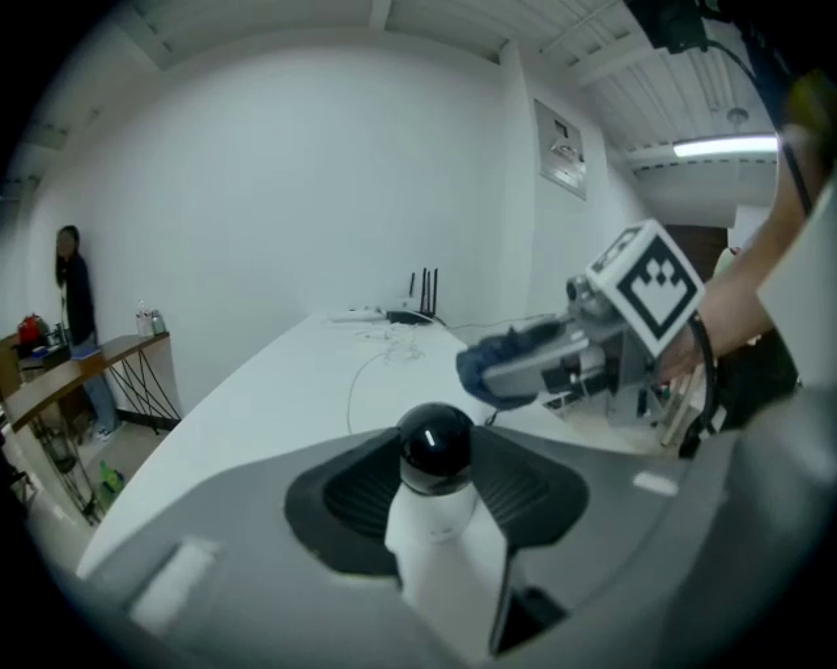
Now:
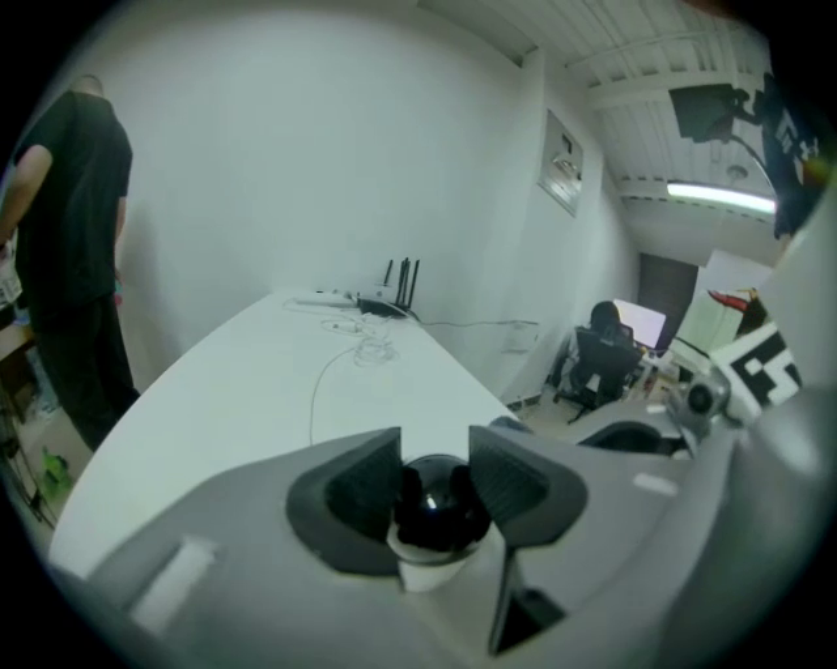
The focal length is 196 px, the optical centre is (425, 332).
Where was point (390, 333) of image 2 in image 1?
[416, 338]
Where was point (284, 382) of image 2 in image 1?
[324, 384]
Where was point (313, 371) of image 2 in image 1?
[348, 374]
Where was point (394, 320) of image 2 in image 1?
[420, 327]
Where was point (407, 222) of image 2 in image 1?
[421, 235]
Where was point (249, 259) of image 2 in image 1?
[283, 288]
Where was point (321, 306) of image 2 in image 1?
[354, 322]
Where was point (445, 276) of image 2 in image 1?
[465, 280]
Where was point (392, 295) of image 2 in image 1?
[417, 304]
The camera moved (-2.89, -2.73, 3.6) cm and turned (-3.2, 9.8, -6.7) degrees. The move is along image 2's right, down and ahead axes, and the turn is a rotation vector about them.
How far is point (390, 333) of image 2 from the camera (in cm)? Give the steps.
Same point in image 1: (416, 338)
Lens distortion: small
With the camera's turn undone = (416, 338) rotated by (3.2, -9.8, 6.7) degrees = (382, 324)
Shift in y = 324 - 333 = -9 px, too small to triangulate
Depth by eye ≈ 56.2 cm
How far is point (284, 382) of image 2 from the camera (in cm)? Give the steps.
Same point in image 1: (324, 384)
Lens distortion: too large to triangulate
Depth by eye ≈ 27.8 cm
